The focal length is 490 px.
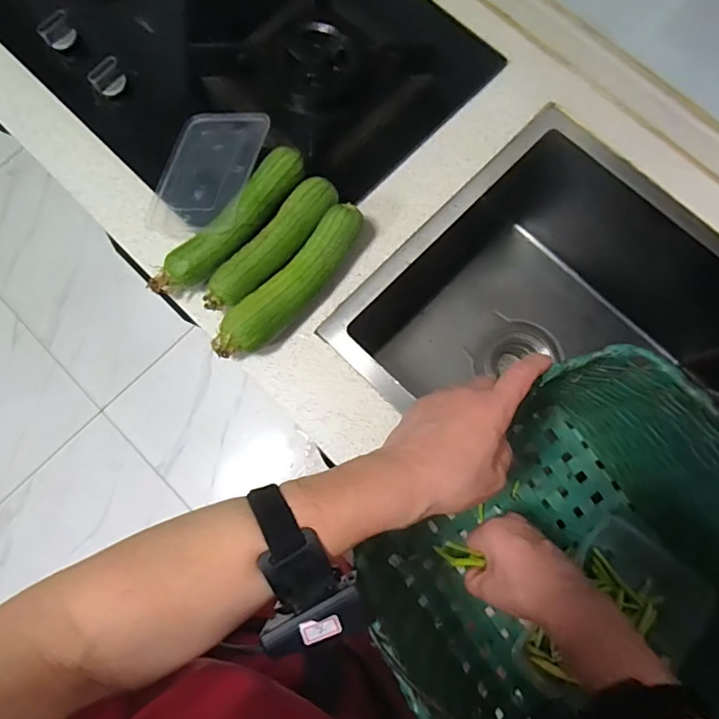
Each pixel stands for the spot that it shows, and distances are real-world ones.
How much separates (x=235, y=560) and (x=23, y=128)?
647mm

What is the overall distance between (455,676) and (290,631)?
258mm

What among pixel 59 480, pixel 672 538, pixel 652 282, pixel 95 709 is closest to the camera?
pixel 95 709

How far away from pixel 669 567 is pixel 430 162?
525 mm

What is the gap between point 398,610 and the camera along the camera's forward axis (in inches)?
18.73

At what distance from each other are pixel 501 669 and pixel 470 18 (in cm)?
78.7

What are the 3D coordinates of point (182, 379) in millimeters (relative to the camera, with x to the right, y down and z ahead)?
(-475, 53, 1326)

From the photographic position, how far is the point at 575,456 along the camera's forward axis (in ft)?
1.790

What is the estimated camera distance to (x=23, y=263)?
54.02 inches

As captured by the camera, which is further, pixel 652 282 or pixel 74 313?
pixel 74 313

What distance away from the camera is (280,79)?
2.021 feet

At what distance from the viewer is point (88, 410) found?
1.305 metres

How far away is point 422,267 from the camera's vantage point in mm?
766

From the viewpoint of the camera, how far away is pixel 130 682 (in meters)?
0.261

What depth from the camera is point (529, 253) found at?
798 millimetres

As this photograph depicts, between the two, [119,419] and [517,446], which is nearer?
[517,446]

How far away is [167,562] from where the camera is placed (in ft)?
0.882

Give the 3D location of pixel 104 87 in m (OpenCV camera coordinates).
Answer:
(-0.317, -0.337, 0.615)

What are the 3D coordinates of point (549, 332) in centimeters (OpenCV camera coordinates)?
(31.5, -4.4, 82.2)

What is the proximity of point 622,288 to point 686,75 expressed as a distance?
300 millimetres

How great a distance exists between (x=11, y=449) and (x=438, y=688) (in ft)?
4.218

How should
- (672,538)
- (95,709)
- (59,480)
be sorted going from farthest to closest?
(59,480) > (672,538) > (95,709)
